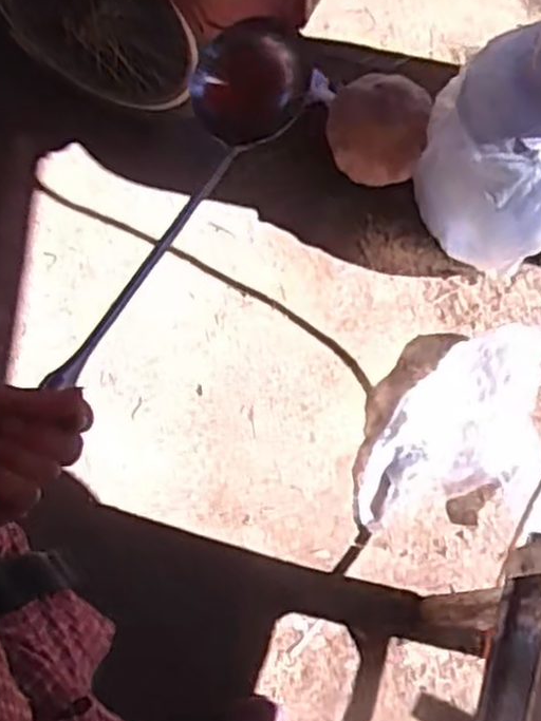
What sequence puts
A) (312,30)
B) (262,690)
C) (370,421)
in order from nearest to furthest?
(262,690) → (370,421) → (312,30)

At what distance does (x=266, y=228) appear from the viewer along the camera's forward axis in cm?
158.0

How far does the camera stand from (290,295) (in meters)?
1.540

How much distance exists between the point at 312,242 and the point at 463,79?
15.80 inches

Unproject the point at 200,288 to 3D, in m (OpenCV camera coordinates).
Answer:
(-0.135, -0.137, 1.538)

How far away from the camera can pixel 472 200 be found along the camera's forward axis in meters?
1.340

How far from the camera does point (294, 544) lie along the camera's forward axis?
1.389 metres

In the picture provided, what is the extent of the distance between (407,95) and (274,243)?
14.17 inches

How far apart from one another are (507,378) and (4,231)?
987 mm

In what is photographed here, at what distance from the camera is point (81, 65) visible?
154.5cm

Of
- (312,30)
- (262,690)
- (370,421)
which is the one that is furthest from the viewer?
(312,30)

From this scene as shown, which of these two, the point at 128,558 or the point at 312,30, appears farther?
the point at 312,30

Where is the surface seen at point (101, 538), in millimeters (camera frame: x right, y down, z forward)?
(-300, 318, 1400)

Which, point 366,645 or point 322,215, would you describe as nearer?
point 366,645

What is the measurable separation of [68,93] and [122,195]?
0.219m

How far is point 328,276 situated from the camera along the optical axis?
1.551 m

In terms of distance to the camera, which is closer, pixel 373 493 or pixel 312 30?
pixel 373 493

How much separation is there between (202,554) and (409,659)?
0.395 meters

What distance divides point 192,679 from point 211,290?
70.6cm

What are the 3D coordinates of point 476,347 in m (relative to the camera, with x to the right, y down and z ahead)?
(0.367, -0.022, 1.457)

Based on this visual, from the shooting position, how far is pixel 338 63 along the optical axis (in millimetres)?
1763

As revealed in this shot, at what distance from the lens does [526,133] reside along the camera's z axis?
1228mm

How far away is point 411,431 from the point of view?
1.446 metres
